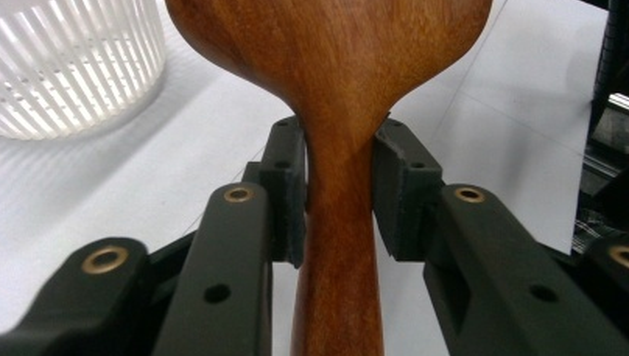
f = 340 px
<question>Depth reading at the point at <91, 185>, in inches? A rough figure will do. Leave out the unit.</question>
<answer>7</answer>
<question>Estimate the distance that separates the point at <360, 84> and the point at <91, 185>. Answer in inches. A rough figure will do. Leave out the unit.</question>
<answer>7</answer>
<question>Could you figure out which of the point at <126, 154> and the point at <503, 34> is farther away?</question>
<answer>point at <503, 34></answer>
